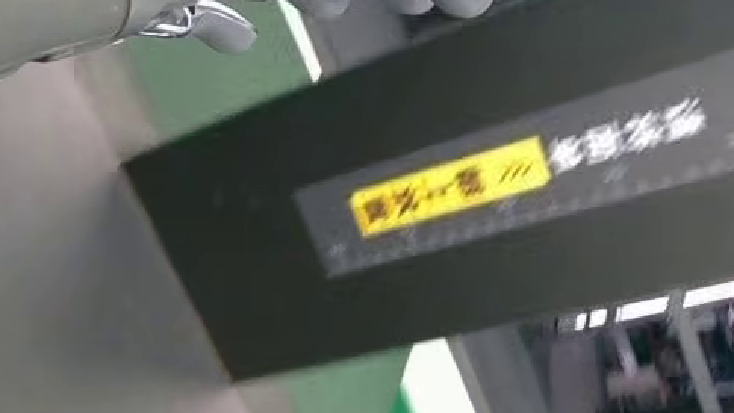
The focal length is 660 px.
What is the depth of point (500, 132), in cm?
28.1
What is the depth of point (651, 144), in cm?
26.4
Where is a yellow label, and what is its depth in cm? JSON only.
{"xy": [504, 171], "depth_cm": 28.6}
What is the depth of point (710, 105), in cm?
25.4
